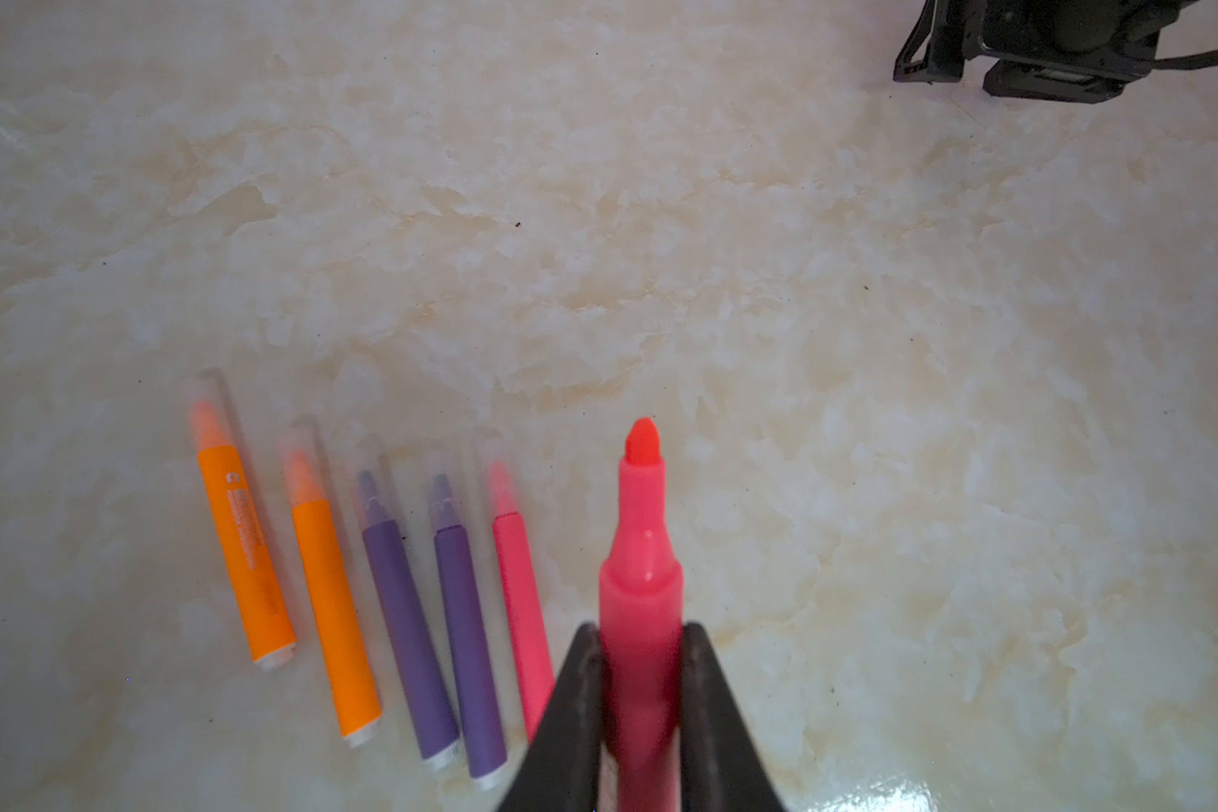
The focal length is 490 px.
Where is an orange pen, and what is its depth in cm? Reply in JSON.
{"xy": [270, 636], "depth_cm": 20.9}
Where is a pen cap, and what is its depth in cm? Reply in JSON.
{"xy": [202, 394], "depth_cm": 24.8}
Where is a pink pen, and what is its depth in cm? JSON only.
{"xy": [511, 538], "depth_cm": 23.2}
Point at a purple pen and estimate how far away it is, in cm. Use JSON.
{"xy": [423, 681], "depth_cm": 20.9}
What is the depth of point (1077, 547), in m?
0.266
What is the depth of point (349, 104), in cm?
31.4
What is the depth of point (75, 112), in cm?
29.5
